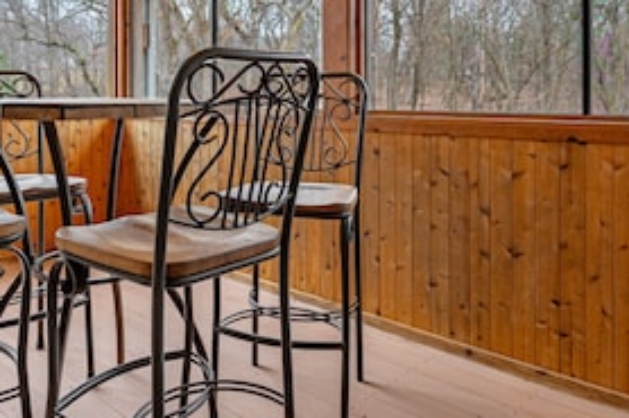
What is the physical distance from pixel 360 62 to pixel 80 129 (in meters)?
2.30

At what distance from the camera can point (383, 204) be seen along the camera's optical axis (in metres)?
3.00

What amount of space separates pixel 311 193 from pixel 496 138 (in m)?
0.80

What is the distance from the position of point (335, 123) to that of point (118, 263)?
5.99ft

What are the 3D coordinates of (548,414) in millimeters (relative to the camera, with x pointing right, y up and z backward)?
(801, -682, -2351)

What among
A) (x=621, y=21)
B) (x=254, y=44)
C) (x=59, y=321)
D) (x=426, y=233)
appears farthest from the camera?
(x=254, y=44)

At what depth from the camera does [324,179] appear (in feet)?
10.8

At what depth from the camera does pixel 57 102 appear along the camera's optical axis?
5.24 feet

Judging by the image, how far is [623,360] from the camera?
2.38 m

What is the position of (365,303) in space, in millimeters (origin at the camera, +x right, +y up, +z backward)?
(240, -428, -3152)

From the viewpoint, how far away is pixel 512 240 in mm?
2582

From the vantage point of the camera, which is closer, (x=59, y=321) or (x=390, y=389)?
(x=59, y=321)

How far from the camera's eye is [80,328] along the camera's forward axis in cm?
297

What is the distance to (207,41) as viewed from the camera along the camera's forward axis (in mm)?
3998

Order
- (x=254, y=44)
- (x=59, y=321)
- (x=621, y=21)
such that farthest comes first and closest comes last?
1. (x=254, y=44)
2. (x=621, y=21)
3. (x=59, y=321)

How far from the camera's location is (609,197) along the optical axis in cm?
231

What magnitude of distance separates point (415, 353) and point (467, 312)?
0.92 feet

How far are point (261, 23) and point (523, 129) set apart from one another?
1819 millimetres

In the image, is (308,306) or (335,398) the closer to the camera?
(335,398)

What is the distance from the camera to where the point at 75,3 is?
4.30 meters

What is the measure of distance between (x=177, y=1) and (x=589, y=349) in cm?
325

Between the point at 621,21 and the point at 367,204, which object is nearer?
the point at 621,21

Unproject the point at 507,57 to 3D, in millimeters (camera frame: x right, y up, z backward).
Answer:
(806, 640, -2596)
